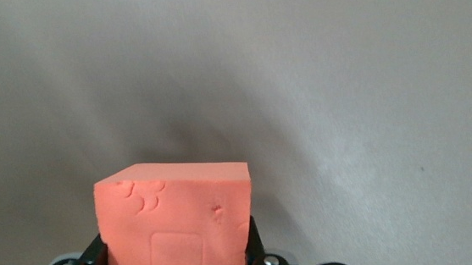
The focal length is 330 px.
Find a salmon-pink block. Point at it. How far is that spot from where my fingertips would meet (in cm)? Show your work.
Where the fingertips would meet: pixel (181, 230), depth ≈ 16.4 cm
Salmon-pink block: pixel (173, 220), depth ≈ 12.6 cm
Ahead = object depth − fingertip depth = 12.6 − 16.4 = -3.8 cm
Right of the fingertips ≈ -0.1 cm
Down from the fingertips ≈ -1.8 cm
Straight-line distance = √(ahead² + right² + down²) = √((-3.8)² + (-0.1)² + (-1.8)²) = 4.2 cm
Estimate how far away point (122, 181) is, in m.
0.127
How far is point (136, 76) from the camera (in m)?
0.237
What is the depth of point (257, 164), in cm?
21.6
